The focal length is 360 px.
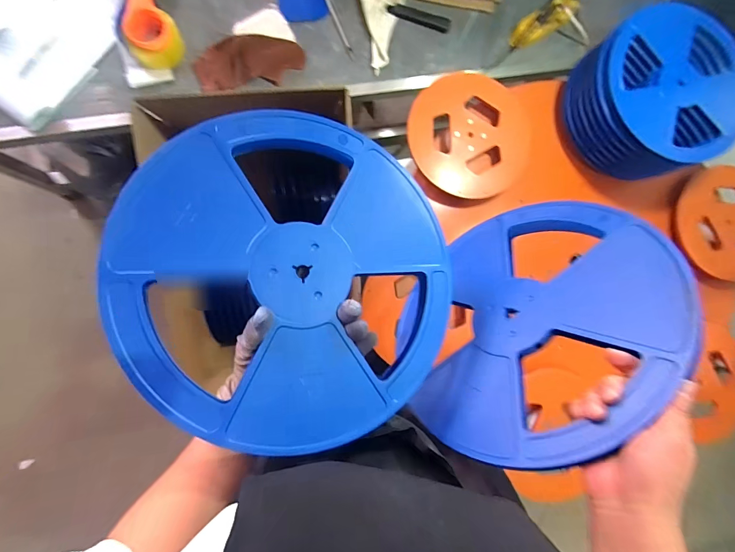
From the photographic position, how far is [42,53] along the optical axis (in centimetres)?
76.6

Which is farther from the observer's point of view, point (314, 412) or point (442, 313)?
point (442, 313)

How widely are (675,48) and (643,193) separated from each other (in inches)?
12.36

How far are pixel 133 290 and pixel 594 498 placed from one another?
41.6 centimetres

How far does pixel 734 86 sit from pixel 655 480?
0.864 meters

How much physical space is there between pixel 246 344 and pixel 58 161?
1032 mm

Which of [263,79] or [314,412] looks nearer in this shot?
[314,412]

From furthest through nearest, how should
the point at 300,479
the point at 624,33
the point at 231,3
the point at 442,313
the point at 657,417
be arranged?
the point at 231,3
the point at 624,33
the point at 442,313
the point at 657,417
the point at 300,479

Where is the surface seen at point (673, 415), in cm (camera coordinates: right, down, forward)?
(23.9, 10.9, 28.4)

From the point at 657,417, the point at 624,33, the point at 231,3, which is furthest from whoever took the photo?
the point at 231,3

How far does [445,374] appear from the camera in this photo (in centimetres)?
43.4

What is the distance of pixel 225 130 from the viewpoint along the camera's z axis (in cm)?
34.7

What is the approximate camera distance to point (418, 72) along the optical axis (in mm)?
870

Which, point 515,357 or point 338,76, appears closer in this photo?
point 515,357

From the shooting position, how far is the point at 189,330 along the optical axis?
723 mm

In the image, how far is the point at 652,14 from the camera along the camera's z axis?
2.600 feet

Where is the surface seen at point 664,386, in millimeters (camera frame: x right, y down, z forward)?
(240, 89, 294)

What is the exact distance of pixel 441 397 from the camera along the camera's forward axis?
41.8cm

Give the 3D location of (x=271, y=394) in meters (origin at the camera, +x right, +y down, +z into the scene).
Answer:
(-0.087, 0.107, 0.327)

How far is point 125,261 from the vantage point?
299 mm

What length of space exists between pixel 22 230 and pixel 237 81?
1041 mm

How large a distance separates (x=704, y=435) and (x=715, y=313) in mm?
313

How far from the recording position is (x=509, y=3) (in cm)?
91.9
